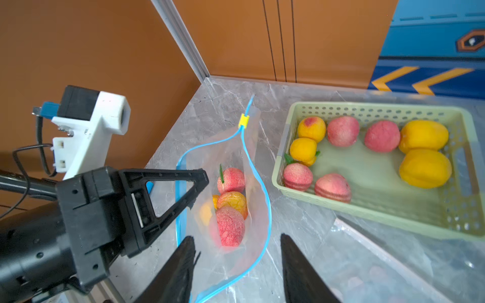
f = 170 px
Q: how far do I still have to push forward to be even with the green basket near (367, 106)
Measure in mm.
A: 294 millimeters
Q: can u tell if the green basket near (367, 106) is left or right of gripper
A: Right
